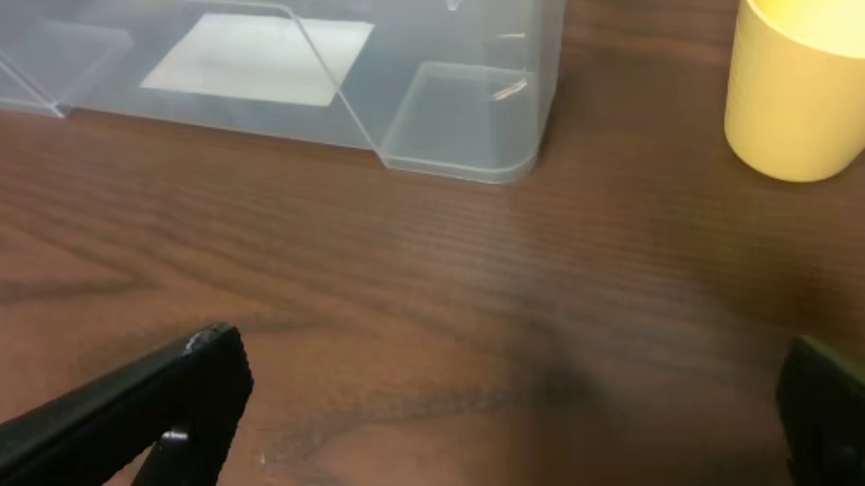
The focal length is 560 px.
* **in-plane offset from the gripper's centerline to the yellow cup @ (858, 11):** 14.3 centimetres to the right / 3.8 centimetres up.
* **in-plane offset from the gripper's centerline to the container @ (309, 4):** 6.6 centimetres to the left / 4.6 centimetres up.
